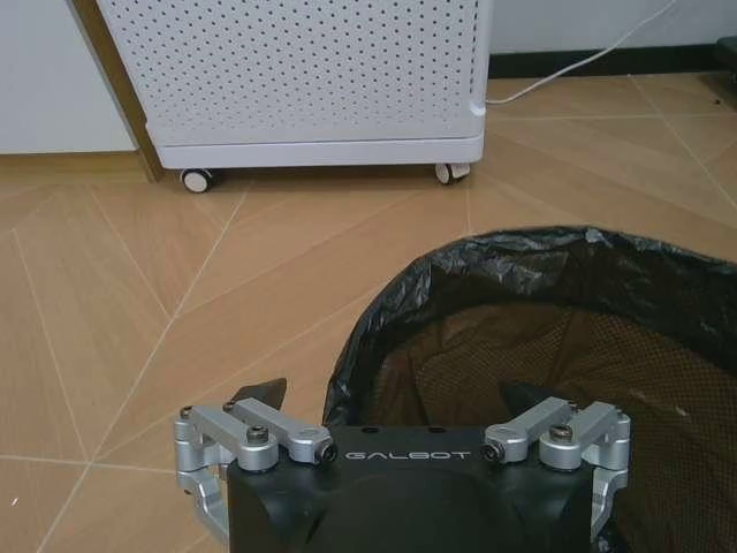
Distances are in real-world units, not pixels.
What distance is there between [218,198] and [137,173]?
211 mm

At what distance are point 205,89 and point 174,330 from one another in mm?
376

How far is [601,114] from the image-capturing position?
94.7 centimetres

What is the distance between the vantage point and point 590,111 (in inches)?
37.96

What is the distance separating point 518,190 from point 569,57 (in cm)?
53.9

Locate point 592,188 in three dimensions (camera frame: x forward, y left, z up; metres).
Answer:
(0.754, -0.371, 0.158)

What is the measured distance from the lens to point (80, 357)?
571 mm

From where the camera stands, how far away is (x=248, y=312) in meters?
0.605

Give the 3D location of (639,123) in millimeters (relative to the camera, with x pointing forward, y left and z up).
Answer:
(905, -542, 320)

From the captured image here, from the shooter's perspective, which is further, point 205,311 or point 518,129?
point 518,129

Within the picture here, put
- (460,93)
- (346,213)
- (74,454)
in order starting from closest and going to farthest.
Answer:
(74,454) → (460,93) → (346,213)

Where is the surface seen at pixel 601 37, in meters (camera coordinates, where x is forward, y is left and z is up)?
(1.042, -0.536, 0.570)

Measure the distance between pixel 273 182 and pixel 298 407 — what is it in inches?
19.26

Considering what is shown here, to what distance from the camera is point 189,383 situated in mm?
528

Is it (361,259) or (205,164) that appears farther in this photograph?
(205,164)

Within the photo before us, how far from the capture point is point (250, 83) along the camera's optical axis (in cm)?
68.2

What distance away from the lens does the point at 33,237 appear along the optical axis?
77.7 centimetres

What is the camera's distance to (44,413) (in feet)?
1.687

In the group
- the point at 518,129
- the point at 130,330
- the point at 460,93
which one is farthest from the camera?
the point at 518,129

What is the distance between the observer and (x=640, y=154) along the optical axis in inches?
32.19

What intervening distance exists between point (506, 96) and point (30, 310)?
101.9cm

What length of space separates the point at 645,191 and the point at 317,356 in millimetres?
596

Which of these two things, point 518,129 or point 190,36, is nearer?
point 190,36
